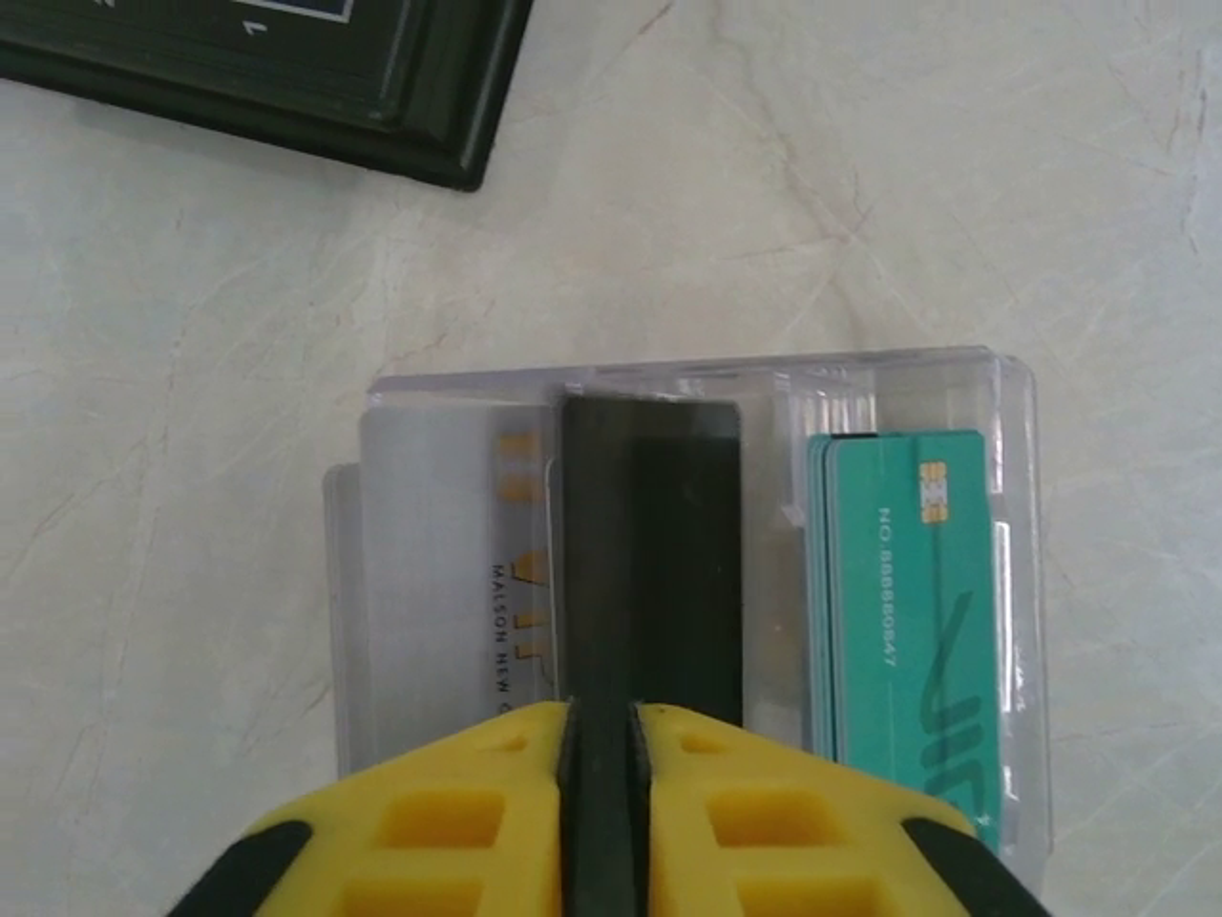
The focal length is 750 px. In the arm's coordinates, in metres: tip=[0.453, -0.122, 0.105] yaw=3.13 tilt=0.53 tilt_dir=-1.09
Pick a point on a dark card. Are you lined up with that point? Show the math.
Dark card: pixel (650, 554)
Where the gripper would land: (645, 689)
Offset right in the image ≈ 0.000 m
Offset up in the image ≈ 0.020 m
Image right, in the arm's axes = (cos(yaw), sin(yaw)) = (cos(3.13), sin(3.13)) = (-1.000, 0.012)
Image up, in the arm's axes = (-sin(yaw), cos(yaw)) = (-0.012, -1.000)
Move = offset right * image right + offset up * image up = 0.000 * (-1.000, 0.012) + 0.020 * (-0.012, -1.000) = (0.000, -0.020) m
Goal = tip + move = (0.453, -0.122) + (0.000, -0.020) = (0.453, -0.142) m
Length of the move = sqrt(0.000^2 + (-0.020)^2) = 0.02000 m
Lined up (within 0.02 m)? 0.02000 >= 0.02, so no
